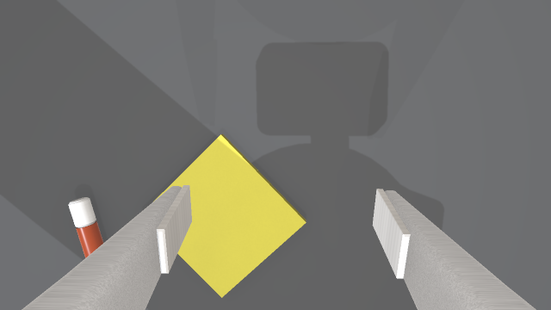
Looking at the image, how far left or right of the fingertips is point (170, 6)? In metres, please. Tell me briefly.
From here, 0.050 meters to the left.

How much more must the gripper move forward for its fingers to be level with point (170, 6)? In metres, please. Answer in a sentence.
It's 0.056 meters.

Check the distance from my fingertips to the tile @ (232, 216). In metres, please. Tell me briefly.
Roughly 0.046 meters.

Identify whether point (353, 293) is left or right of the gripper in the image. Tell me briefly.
Right, no doubt.

